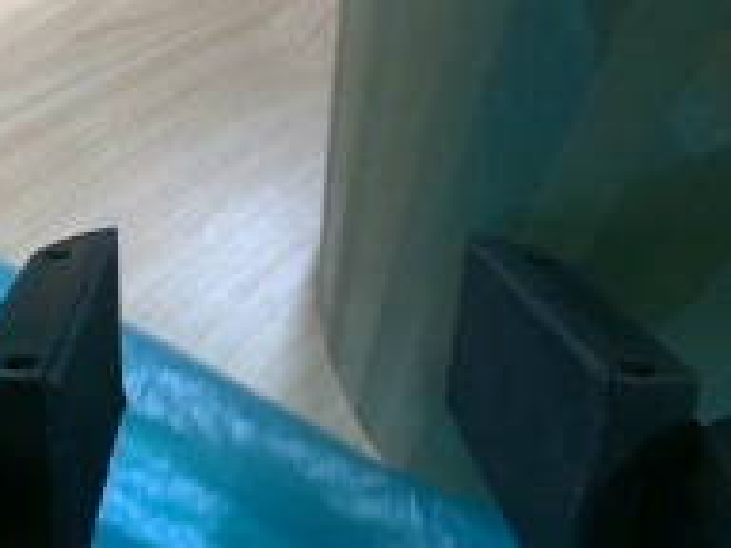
Seen from the camera, of point column 55, row 340 and point column 534, row 161 the further one is point column 534, row 161.
Given point column 409, row 237 and point column 546, row 546, the farther one from the lens is point column 409, row 237.
From where the picture was taken, point column 39, row 489 is about 7.2 cm away.
In the real scene, point column 55, row 340 and point column 39, row 489 are separated by 1.4 cm, point to point.
The distance of point column 534, row 161 from point column 409, row 237 is about 2.5 cm.
Seen from the camera, point column 249, row 439 lies at a depth of 17.7 cm.
The camera sees point column 62, row 279 at a depth of 8.9 cm.
